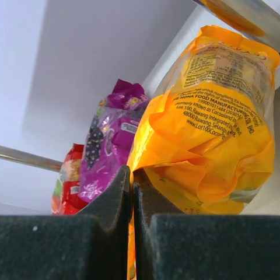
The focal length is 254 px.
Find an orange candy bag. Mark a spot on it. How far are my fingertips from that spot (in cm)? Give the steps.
Where the fingertips would meet: at (131, 170), depth ≈ 15.0 cm
Orange candy bag: at (209, 134), depth ≈ 11.3 cm
Forward = object depth − fingertip depth = 11.3 − 15.0 = -3.7 cm
Right of the fingertips ≈ 3.5 cm
Down from the fingertips ≈ -2.0 cm
Straight-line distance = √(forward² + right² + down²) = √((-3.7)² + 3.5² + (-2.0)²) = 5.5 cm
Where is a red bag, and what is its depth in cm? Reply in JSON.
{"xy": [66, 187], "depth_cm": 40.4}
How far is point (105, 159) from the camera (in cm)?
35.2
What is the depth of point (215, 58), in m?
0.138
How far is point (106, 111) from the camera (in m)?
0.363
